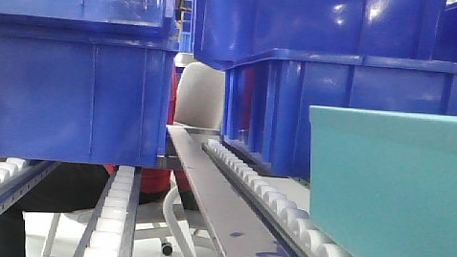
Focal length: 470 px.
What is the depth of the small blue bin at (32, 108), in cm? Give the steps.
True size: about 16.8 cm
Endpoints: (29, 157), (38, 28)
Size in pixels = sqrt((38 - 29)^2 + (157 - 28)^2) = 129 px
Depth = focal length * true size / size in pixels = 470 * 16.8 / 129 = 61.2 cm
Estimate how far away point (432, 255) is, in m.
0.262
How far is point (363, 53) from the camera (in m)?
0.817
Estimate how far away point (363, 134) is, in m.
0.336
